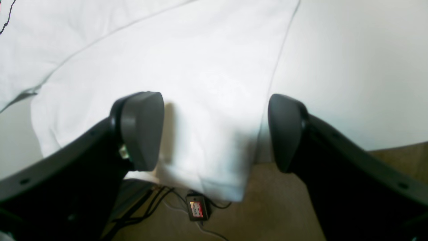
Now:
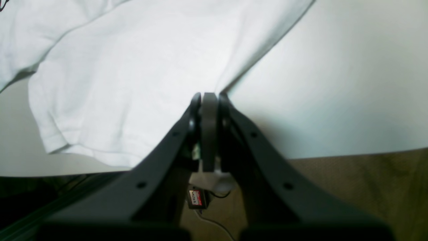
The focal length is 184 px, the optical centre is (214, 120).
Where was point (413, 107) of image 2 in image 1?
[375, 110]
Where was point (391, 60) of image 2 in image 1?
[351, 70]
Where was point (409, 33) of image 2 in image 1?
[365, 45]
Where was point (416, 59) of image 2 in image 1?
[372, 67]
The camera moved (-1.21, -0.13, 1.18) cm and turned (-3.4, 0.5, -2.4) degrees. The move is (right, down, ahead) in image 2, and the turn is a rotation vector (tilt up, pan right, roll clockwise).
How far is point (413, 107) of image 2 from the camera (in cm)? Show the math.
Same point in image 1: (375, 110)
Lens distortion: too large to triangulate
Depth by eye ≈ 9.9 cm
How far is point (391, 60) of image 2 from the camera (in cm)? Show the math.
Same point in image 1: (351, 70)
Lens distortion: small
Without the rotation = (351, 70) rotated by (3.4, -0.5, 2.4) degrees = (353, 64)
Shift in x = 353 − 391 = -38 px
Pixels from centre = 353 − 214 = 139 px
Depth = (focal length × move right − pixels from centre × move ahead) / shift = (184 × (-1.21) − 139 × 1.18) / (-38) = (-222.64 − 164.02) / (-38) = -386.66 / (-38) = 10.2 cm
